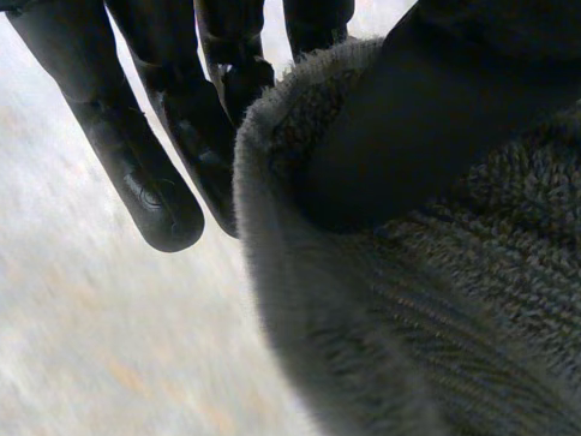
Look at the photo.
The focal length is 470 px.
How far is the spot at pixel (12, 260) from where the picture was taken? About 74.7 cm
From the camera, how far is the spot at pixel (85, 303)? About 73.4 cm
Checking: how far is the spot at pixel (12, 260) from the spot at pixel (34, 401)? About 22.3 cm
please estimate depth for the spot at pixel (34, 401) About 70.2 cm
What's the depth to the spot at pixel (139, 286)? About 73.8 cm
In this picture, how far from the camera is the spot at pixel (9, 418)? About 69.6 cm
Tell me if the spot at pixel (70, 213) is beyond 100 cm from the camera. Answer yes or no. No
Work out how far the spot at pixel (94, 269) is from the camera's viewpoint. About 74.5 cm
